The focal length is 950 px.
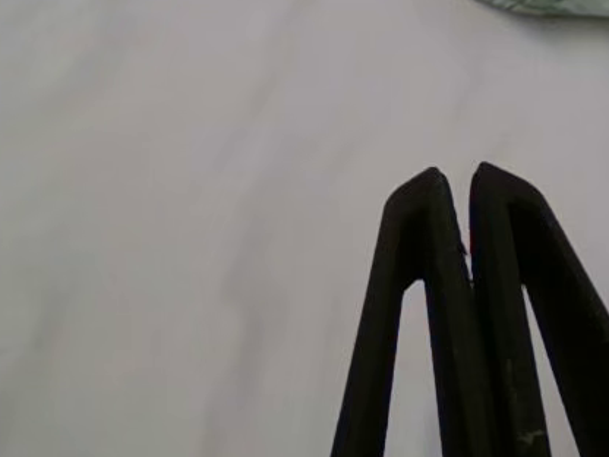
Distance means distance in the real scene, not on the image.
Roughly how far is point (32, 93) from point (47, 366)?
0.309 ft

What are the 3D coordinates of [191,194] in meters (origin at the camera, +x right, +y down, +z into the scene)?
(-0.035, -0.011, 0.307)

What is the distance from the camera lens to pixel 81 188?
12.26 inches

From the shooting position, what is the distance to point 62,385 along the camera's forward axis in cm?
28.9

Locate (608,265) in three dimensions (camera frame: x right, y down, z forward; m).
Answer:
(0.092, 0.011, 0.279)

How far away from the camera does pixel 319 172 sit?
306mm

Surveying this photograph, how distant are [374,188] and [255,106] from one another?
50 millimetres

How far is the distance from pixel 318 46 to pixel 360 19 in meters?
0.018

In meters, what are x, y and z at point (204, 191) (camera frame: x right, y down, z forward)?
(-0.031, -0.012, 0.307)

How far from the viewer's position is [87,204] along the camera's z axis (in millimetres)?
309

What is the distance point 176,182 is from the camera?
310 mm

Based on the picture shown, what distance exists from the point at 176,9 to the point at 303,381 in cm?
13.9

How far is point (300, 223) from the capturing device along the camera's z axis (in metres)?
0.300

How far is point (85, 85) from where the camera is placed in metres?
0.326

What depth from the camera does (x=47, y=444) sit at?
28.4 centimetres

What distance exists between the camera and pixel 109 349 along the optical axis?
0.291 metres
